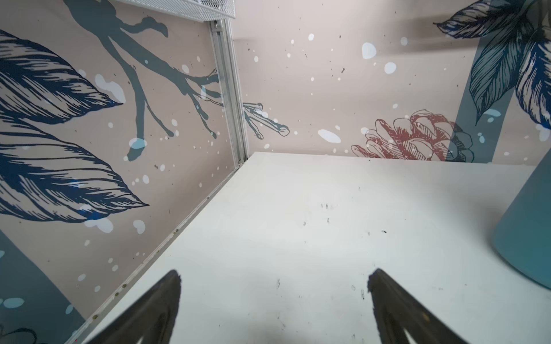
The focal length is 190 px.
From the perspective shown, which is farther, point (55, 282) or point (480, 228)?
point (480, 228)

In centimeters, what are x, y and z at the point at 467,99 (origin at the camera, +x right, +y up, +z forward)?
(42.4, 13.9, 42.4)

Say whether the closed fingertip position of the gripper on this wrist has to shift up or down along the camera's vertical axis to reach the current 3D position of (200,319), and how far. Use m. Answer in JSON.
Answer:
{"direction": "down", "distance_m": 0.106}

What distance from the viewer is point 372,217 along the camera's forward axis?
1.067 ft

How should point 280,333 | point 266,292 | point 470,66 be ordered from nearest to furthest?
point 280,333 → point 266,292 → point 470,66

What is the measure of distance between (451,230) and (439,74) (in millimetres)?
321

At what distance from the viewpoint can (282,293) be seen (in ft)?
0.759

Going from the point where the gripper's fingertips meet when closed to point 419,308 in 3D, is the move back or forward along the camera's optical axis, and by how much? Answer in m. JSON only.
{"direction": "back", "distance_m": 0.026}

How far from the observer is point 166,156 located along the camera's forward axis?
38.3cm

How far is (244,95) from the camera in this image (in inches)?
22.24

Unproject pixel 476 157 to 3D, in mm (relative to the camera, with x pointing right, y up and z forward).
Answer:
(478, 22, 457)

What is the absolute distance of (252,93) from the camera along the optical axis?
55.4cm

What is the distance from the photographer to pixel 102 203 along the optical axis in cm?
28.2

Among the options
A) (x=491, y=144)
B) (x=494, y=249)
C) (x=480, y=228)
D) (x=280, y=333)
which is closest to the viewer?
(x=280, y=333)

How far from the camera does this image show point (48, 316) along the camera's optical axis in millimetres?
234

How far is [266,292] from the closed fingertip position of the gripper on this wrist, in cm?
16.7

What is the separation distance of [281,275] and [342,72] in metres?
0.441

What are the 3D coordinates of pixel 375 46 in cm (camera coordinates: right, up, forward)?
(22.6, 25.5, 43.3)

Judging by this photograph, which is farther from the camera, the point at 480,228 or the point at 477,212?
the point at 477,212

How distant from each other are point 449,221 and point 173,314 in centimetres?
38.7

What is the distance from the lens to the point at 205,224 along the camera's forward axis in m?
0.346

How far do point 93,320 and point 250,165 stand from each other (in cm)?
38.3

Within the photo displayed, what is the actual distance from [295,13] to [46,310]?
629mm

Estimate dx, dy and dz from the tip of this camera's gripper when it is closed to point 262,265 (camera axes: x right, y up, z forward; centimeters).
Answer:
(-1.5, -7.5, 17.1)

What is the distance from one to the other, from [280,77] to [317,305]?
47.6cm

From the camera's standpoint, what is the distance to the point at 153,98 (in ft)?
1.145

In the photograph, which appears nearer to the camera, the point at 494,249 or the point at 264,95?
the point at 494,249
